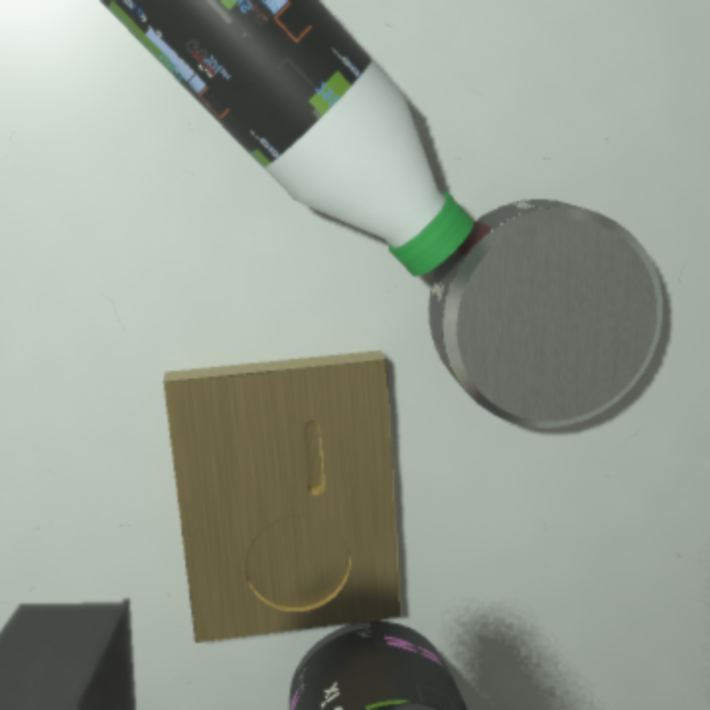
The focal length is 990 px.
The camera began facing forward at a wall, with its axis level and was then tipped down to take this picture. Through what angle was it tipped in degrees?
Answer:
73 degrees.
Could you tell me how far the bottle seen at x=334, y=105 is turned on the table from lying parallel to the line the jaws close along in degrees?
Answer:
47 degrees.
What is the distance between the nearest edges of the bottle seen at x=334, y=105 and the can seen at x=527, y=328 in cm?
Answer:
0.7 cm.
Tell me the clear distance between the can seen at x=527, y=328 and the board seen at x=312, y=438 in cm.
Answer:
2.1 cm.
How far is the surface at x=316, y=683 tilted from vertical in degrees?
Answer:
2 degrees.
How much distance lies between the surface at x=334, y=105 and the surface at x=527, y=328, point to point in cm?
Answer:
11.0 cm.
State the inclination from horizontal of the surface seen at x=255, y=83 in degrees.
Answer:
20 degrees.
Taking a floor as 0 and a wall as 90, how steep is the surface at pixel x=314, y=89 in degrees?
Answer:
7 degrees.
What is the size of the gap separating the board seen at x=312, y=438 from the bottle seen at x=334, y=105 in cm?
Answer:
3.7 cm.
